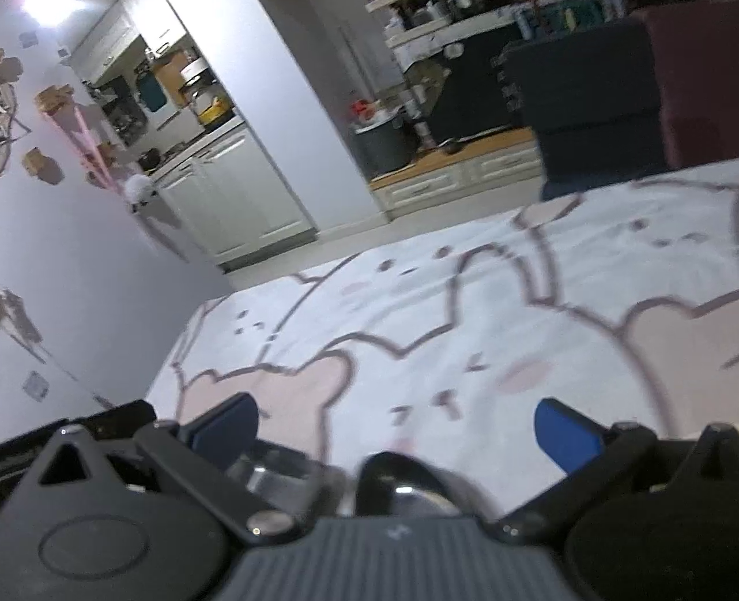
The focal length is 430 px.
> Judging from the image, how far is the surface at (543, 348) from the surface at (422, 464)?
Roughly 6 inches.
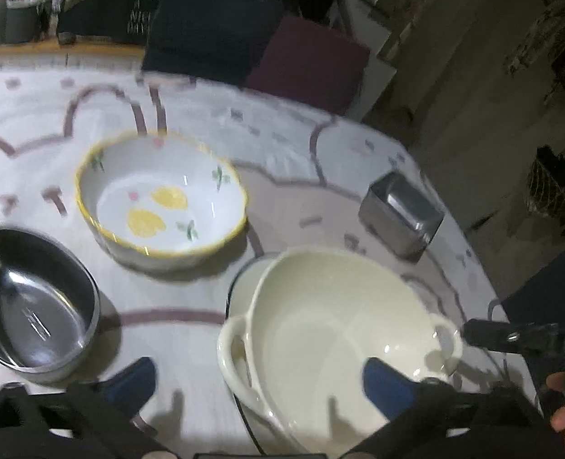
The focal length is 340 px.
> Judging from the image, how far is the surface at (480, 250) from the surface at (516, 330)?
Roughly 94 inches.
